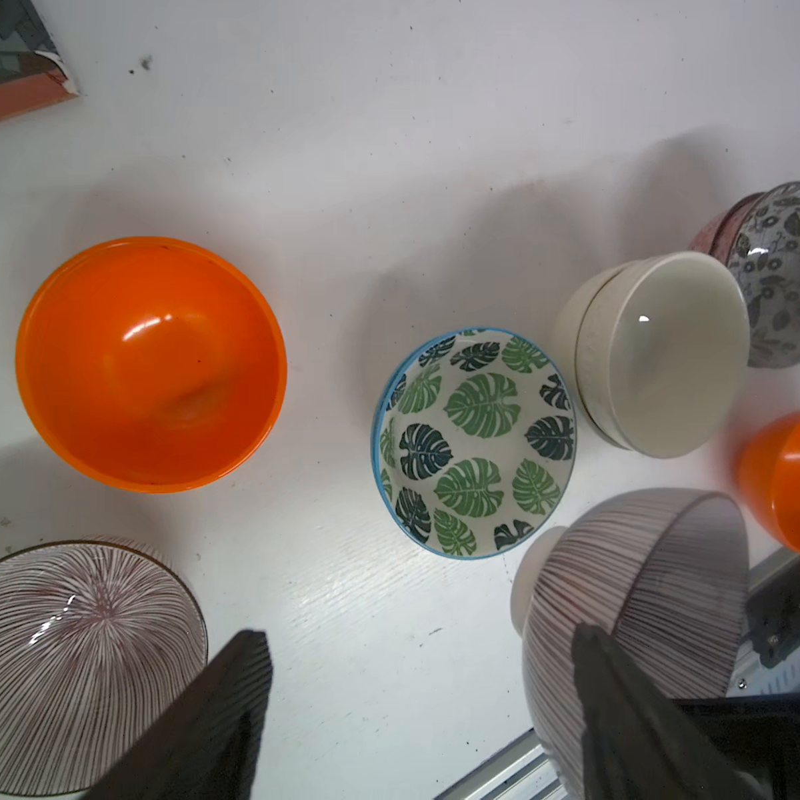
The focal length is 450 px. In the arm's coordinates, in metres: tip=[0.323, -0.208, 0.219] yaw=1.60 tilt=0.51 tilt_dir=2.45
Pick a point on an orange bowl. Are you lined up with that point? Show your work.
Orange bowl: at (149, 359)
Going straight down, the gripper lands at: (310, 449)
Error right in the picture ≈ -0.086 m
Error up in the picture ≈ 0.055 m
Picture right, in the arm's axes = (cos(yaw), sin(yaw)) = (cos(1.60), sin(1.60)) = (-0.029, 1.000)
Picture up, in the arm's axes = (-sin(yaw), cos(yaw)) = (-1.000, -0.029)
Move = error right * picture right + error up * picture up = -0.086 * (-0.029, 1.000) + 0.055 * (-1.000, -0.029) = (-0.053, -0.088) m
Goal = tip + move = (0.323, -0.208) + (-0.053, -0.088) = (0.270, -0.296) m
Distance to move = sqrt((-0.053)^2 + (-0.088)^2) = 0.103 m
Lined up (within 0.02 m)? 0.103 >= 0.02, so no
